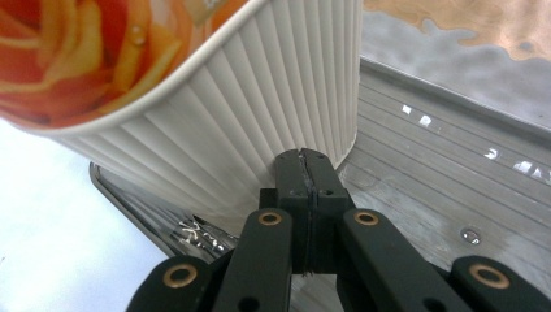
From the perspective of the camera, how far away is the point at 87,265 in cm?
16.7

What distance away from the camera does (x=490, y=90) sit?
5.95 inches

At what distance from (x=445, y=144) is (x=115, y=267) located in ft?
0.659

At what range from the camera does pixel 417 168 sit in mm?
153

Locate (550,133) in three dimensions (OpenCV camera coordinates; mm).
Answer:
(143, -12, 146)

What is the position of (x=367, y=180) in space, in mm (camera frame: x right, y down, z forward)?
(51, 13, 156)

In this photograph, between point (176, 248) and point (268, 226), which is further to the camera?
point (176, 248)

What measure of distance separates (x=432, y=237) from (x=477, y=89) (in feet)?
0.284

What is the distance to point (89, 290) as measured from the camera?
0.161 metres

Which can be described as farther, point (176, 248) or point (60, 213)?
point (60, 213)

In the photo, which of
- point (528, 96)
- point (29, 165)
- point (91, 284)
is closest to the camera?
point (528, 96)

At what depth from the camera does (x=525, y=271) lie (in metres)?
0.125

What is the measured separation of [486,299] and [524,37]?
0.124 meters

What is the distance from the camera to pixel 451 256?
0.133 m

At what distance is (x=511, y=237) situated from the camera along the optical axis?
0.431 feet

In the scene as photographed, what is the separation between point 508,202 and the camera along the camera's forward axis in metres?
0.138

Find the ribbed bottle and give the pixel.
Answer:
(260, 122)

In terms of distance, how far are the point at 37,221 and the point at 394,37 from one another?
0.842 feet
